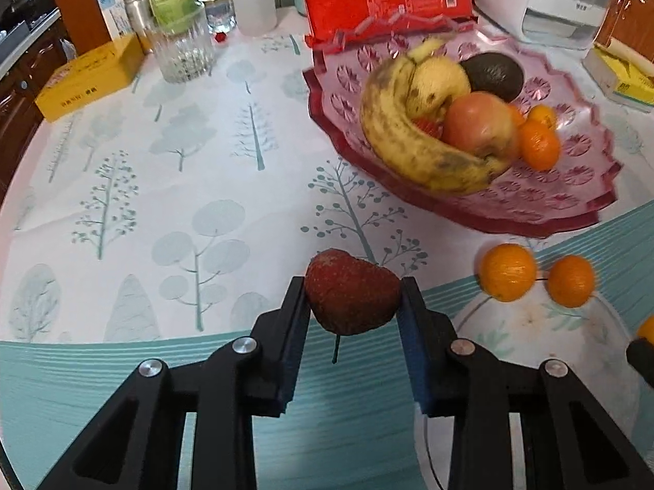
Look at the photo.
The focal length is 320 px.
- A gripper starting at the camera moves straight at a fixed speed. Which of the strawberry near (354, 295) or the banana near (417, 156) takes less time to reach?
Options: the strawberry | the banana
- the strawberry
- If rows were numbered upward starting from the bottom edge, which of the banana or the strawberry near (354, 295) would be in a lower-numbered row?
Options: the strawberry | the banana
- the strawberry
